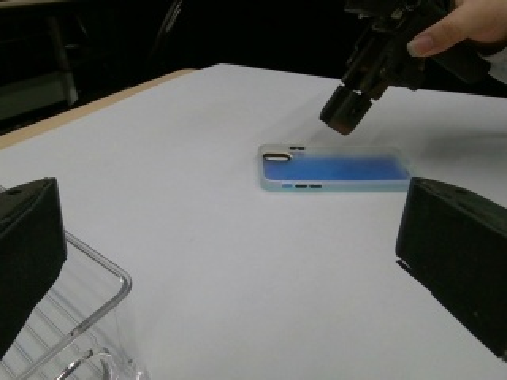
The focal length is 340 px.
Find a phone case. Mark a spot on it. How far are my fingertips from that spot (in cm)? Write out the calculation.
Where the fingertips would meet: pixel (239, 209), depth ≈ 11.2 cm
Phone case: pixel (301, 168), depth ≈ 35.1 cm
Ahead = object depth - fingertip depth = 35.1 - 11.2 = 23.9 cm
Right of the fingertips ≈ 8.7 cm
Down from the fingertips ≈ -2.8 cm
Distance = √(ahead² + right² + down²) = √(23.9² + 8.7² + (-2.8)²) = 25.6 cm
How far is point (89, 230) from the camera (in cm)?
28.5
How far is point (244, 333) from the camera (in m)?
0.200
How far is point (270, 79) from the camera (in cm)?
61.4
